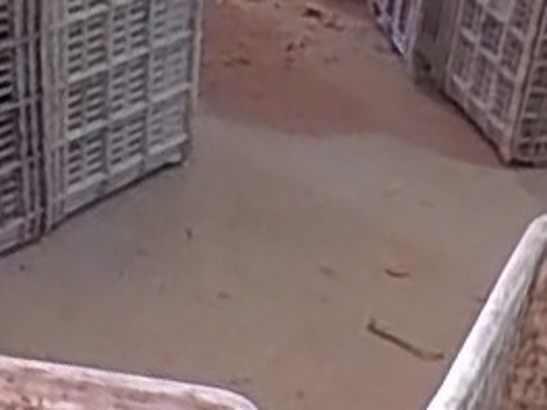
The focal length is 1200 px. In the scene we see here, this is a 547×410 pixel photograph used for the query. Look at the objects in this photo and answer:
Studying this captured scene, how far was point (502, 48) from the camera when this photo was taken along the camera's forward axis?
82.45 inches

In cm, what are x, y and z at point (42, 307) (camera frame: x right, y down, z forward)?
(-29.0, 12.9, 148.7)

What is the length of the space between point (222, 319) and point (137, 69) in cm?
44.3

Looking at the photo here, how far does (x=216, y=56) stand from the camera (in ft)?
7.924

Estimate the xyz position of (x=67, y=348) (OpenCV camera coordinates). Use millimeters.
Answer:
(-251, 176, 1446)

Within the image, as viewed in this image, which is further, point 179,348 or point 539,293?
point 179,348

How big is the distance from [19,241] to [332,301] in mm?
441

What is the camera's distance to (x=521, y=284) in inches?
39.67

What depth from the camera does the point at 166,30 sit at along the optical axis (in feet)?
5.825

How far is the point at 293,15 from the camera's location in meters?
2.748

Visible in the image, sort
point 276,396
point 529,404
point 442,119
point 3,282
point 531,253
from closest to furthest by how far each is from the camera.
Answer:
point 531,253 → point 529,404 → point 276,396 → point 3,282 → point 442,119

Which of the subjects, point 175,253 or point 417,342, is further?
point 175,253

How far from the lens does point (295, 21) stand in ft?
8.887

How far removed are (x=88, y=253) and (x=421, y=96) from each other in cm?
91.1

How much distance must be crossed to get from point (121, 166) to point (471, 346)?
37.44 inches

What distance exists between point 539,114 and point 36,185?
0.870 m

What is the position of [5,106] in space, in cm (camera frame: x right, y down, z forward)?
(-34.6, -12.7, 152.5)

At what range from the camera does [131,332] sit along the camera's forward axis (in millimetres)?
1465

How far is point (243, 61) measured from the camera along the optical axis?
245.6 centimetres

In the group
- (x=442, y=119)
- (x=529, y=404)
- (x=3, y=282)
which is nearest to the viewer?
(x=529, y=404)

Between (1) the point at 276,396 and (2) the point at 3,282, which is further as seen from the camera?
(2) the point at 3,282

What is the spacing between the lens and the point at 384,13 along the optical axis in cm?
271.7

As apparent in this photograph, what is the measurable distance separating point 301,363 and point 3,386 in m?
0.567
